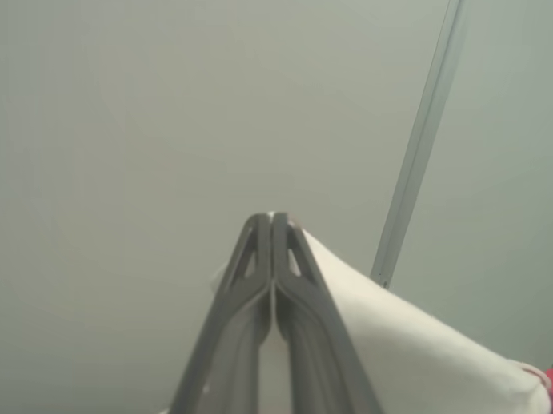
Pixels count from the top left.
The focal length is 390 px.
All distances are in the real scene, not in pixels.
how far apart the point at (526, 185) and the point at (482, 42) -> That's roughly 41.0 centimeters.
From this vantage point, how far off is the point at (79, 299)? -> Approximately 56.4 centimeters.
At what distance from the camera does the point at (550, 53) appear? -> Depth: 90.4 centimeters.
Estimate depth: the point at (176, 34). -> 53.6 centimeters or so.
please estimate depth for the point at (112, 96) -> Approximately 51.9 centimeters.
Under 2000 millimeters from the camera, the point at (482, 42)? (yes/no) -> yes
